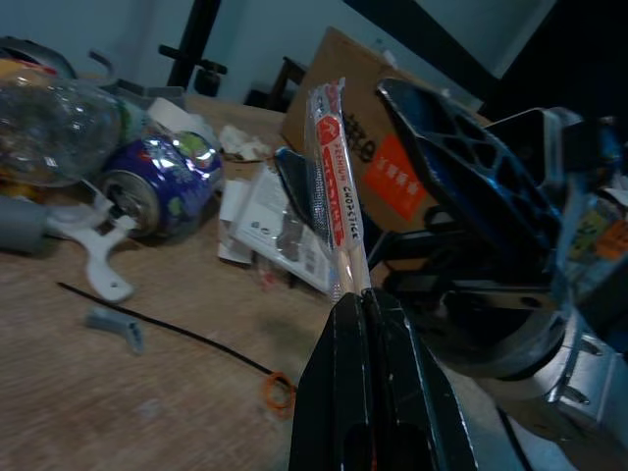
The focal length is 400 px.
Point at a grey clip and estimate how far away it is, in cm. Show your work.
Pixel: (103, 319)
Endpoints: (90, 311), (143, 340)
Apparent size = √((143 - 90)² + (340 - 311)²) = 60 px
True size ≈ 3.1 cm
Distance from the camera = focal length × true size / apparent size = 400 × 3.1 / 60 = 20.7 cm
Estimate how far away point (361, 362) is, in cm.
7.7
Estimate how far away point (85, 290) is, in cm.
22.0
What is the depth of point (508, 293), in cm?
13.7
